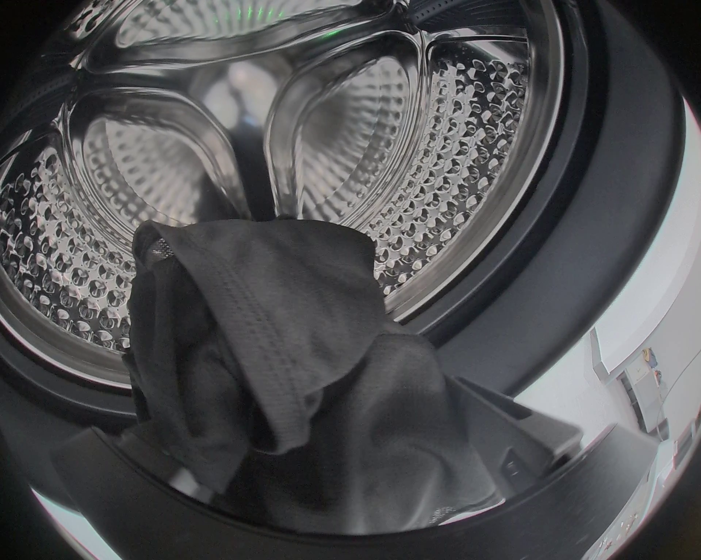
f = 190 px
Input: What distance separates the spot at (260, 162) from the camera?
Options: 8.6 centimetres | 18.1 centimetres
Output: 18.1 centimetres
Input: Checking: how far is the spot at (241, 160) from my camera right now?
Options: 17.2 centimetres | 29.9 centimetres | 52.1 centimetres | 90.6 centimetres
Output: 17.2 centimetres
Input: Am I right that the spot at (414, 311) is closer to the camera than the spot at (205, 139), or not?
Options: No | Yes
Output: Yes
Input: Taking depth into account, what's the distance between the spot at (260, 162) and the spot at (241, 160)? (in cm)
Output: 2.2 centimetres.
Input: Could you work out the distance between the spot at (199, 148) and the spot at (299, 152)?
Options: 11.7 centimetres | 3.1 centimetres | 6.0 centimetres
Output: 11.7 centimetres
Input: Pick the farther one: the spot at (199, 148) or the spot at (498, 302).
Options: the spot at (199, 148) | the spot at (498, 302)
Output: the spot at (199, 148)
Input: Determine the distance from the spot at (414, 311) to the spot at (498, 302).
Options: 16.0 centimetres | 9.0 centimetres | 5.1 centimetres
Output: 5.1 centimetres
